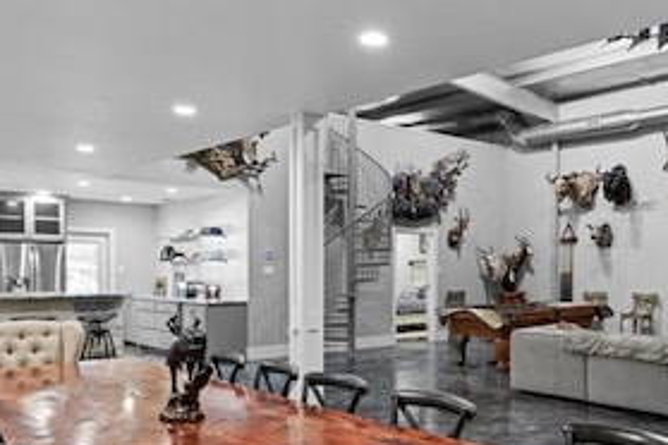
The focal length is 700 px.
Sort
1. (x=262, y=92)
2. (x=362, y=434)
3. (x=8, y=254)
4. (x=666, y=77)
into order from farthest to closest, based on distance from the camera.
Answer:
(x=8, y=254), (x=666, y=77), (x=262, y=92), (x=362, y=434)

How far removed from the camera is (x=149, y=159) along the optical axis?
833 centimetres

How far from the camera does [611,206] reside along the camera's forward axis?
1064 cm

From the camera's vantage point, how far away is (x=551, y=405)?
615 cm

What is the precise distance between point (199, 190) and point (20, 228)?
2940 mm

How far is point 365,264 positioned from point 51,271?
5.00 metres

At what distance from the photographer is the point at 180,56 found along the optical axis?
4446 millimetres

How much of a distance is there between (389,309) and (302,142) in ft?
19.4

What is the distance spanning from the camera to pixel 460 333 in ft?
29.4

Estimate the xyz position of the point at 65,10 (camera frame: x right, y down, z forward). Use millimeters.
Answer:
(-1220, -991, 3780)

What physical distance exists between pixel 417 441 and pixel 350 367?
22.2ft

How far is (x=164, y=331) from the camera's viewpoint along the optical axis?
35.7 ft

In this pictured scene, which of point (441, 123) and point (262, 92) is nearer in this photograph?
point (262, 92)

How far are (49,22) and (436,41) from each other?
1.95 metres

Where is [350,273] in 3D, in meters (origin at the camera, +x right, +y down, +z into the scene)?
(0.31, 0.78, 10.50)

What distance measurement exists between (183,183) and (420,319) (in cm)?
452

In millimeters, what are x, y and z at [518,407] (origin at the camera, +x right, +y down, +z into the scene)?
(1687, 1695, 6113)

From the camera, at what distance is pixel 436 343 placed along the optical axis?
11.4m

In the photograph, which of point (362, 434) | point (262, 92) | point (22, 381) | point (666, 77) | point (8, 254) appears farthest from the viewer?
point (8, 254)

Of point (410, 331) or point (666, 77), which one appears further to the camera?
point (410, 331)

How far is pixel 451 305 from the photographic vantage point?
1156 centimetres

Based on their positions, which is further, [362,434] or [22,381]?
[22,381]

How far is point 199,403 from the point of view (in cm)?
324
